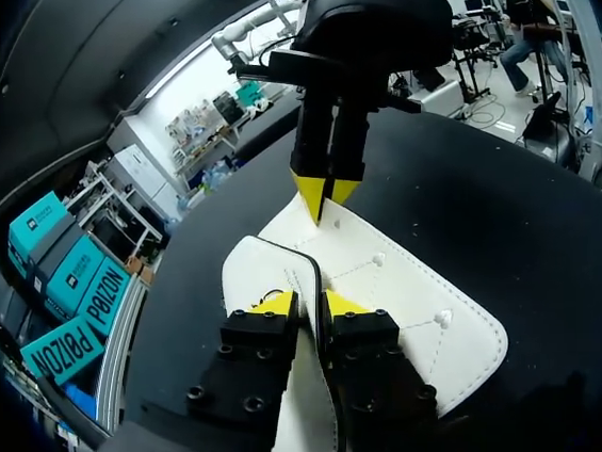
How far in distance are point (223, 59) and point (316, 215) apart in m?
5.318

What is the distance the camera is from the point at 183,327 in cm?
26.7

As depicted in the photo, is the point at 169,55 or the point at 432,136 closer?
the point at 432,136

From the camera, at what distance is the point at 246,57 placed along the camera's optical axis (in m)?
1.037

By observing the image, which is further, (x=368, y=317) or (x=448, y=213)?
(x=448, y=213)

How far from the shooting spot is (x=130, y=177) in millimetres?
3182

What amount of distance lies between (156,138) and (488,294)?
5837 mm

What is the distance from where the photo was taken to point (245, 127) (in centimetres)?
166.3

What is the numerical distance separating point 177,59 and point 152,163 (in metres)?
2.339

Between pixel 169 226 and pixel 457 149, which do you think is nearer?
pixel 457 149

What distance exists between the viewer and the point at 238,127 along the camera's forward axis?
4.201 meters

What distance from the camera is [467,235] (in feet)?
0.442

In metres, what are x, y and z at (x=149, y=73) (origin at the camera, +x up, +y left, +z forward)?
(3.185, 3.309, 3.161)

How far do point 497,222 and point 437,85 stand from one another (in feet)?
6.065

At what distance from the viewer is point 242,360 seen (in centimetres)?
6.8

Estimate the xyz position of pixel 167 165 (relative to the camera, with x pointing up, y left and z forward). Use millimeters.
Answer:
(1281, 2958, 4234)

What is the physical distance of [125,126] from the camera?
11.473 feet
